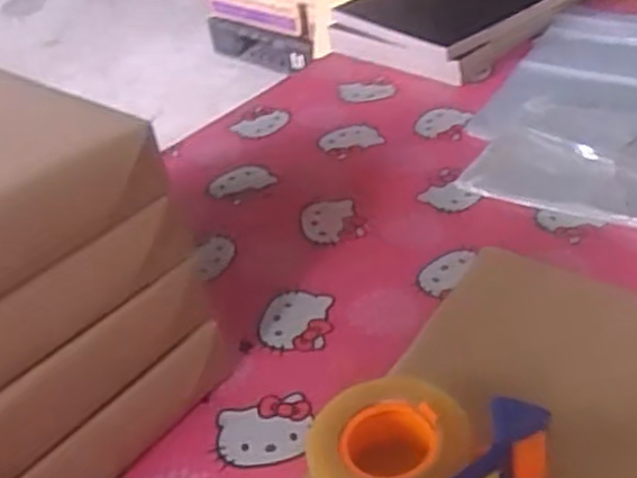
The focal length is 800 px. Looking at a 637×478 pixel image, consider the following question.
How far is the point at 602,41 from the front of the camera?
117.7 centimetres

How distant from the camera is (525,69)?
3.760 feet

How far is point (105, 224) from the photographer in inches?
23.24

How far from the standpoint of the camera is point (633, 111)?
0.99m

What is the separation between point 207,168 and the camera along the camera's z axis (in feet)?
3.44

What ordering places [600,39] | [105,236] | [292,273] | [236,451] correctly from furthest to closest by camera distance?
[600,39]
[292,273]
[236,451]
[105,236]

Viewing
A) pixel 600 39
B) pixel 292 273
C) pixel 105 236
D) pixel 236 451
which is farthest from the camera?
pixel 600 39

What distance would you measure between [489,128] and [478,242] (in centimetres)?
23.1

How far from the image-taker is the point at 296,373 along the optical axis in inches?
29.02

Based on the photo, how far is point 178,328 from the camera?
2.272 ft

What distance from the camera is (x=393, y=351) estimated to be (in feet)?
2.45

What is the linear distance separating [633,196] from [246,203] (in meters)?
0.45

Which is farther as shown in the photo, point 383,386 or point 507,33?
point 507,33

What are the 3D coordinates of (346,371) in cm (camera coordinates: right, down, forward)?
(2.6, 11.9, 73.1)

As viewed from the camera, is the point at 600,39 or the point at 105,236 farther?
the point at 600,39

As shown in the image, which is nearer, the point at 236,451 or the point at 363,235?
the point at 236,451

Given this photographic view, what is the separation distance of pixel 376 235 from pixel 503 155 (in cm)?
20.0

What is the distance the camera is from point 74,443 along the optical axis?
63.3 centimetres

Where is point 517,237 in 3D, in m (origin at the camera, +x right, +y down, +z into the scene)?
(0.213, -0.001, 0.848)

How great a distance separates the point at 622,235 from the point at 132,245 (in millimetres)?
506

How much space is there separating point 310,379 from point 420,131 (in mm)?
456

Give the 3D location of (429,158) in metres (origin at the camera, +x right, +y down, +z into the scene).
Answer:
(0.141, -0.103, 1.007)

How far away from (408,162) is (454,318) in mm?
313
